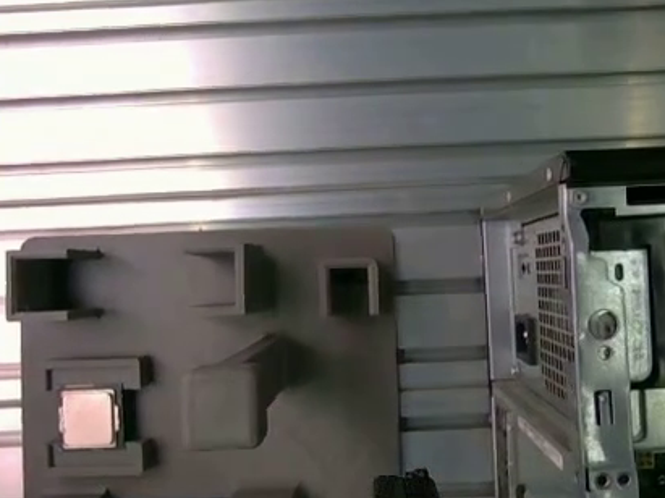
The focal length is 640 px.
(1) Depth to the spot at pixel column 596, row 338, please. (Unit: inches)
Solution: 7.9 in
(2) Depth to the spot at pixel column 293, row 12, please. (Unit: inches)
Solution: 15.2 in
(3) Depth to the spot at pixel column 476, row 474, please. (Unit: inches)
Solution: 14.5 in
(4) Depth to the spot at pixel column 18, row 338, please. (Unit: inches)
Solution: 15.3 in
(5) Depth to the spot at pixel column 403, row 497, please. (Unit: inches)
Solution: 5.7 in
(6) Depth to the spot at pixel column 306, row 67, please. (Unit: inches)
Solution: 15.2 in
